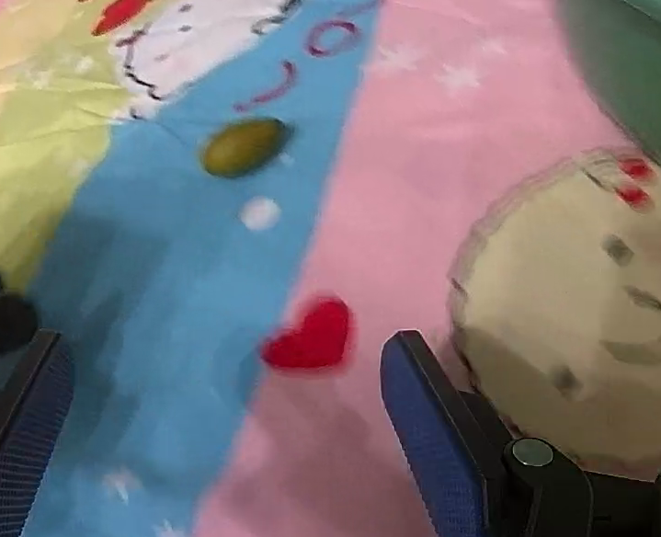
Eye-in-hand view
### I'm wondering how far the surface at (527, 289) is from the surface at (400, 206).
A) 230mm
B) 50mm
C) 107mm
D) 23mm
B) 50mm

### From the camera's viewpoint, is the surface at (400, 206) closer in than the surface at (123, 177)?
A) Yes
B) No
A) Yes

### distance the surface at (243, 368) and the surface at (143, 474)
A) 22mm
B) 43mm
B) 43mm

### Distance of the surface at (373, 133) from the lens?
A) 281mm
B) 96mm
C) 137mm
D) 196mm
D) 196mm

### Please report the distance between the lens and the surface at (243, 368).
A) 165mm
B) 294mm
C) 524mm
A) 165mm

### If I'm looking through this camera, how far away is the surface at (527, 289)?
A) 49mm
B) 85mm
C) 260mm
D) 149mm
D) 149mm

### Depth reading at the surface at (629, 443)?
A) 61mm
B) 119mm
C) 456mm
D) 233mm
B) 119mm

